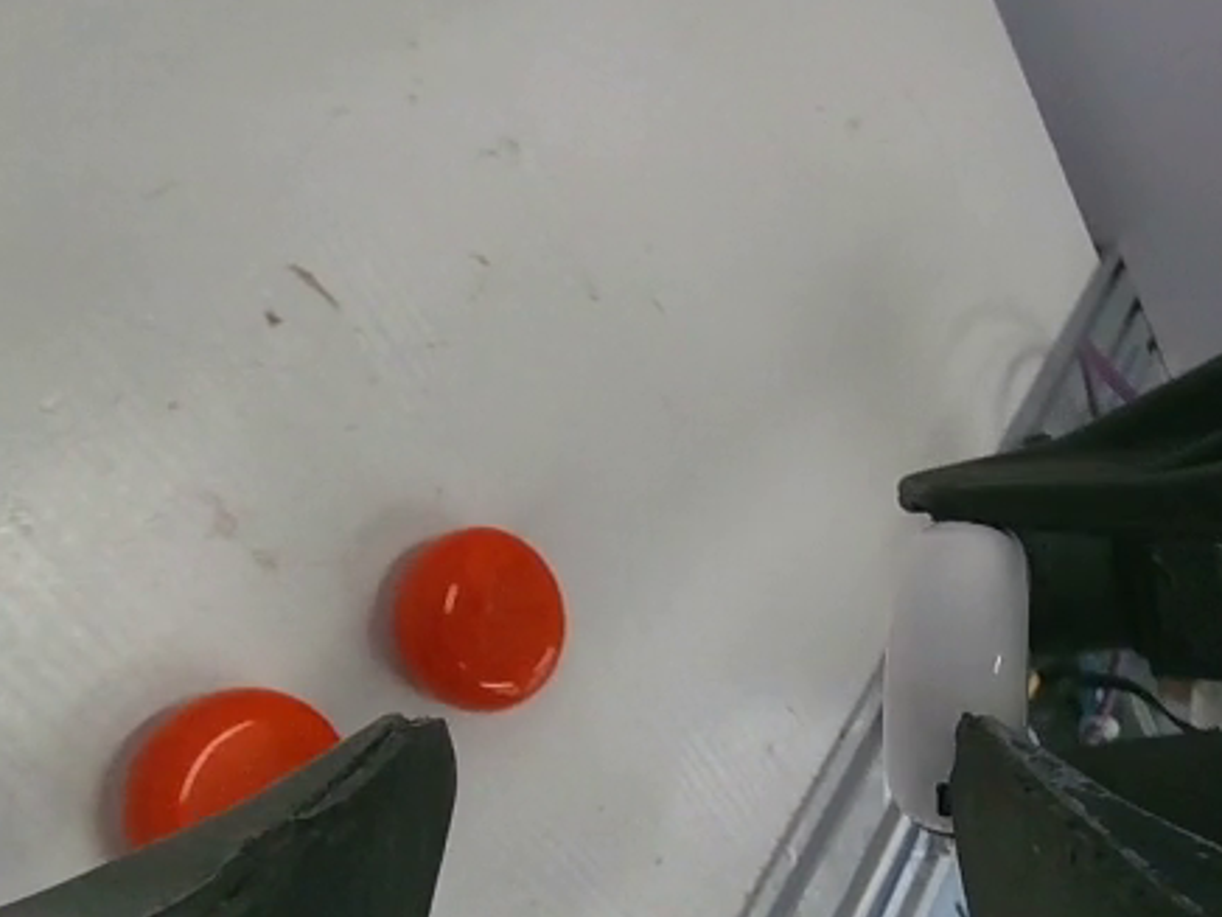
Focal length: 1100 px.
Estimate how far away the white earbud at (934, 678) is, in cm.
16.2
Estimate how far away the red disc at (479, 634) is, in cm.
28.1
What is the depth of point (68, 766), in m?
0.225
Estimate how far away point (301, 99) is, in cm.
28.3
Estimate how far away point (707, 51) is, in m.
0.412
